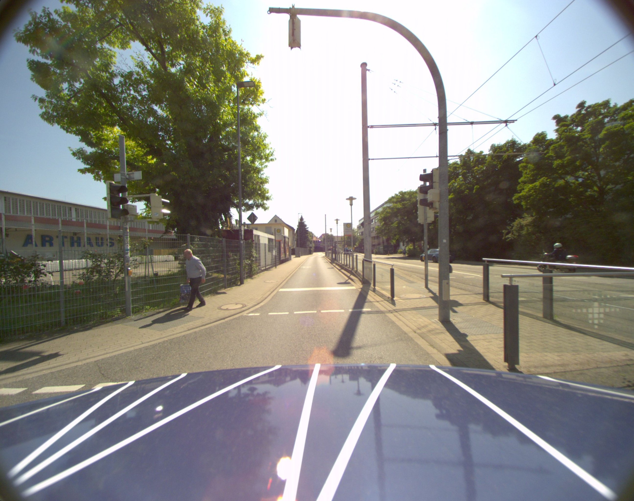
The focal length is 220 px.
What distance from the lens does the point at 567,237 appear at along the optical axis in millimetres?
14815

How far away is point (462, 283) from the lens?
832cm

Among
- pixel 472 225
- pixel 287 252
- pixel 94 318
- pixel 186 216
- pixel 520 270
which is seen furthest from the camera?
pixel 287 252

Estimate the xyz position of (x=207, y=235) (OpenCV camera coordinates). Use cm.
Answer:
(-635, -99, 1275)

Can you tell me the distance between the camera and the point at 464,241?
83.3ft

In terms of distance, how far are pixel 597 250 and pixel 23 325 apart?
79.6ft

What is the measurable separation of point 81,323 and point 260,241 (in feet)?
41.0

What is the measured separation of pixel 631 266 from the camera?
39.4 ft

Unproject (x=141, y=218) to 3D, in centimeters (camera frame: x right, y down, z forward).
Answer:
(-3174, -618, 3991)

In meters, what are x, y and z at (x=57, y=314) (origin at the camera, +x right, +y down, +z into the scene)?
(-6.74, 1.58, 5.75)

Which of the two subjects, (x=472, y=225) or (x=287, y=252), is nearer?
(x=472, y=225)

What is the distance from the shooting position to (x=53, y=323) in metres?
5.28

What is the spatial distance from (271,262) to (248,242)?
6027mm

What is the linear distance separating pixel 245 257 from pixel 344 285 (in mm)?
5762

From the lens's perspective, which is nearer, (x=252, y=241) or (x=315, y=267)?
(x=252, y=241)

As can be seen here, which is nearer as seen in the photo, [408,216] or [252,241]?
[252,241]

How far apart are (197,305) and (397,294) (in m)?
6.19

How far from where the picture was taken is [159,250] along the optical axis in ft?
19.8

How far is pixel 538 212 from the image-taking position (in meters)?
15.6

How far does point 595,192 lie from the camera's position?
15.7 m

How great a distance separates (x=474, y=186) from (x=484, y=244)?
8.67 metres

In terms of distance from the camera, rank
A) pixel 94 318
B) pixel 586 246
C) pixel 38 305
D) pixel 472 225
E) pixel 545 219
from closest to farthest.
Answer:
pixel 94 318 → pixel 38 305 → pixel 586 246 → pixel 545 219 → pixel 472 225

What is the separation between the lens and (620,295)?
19.8 ft
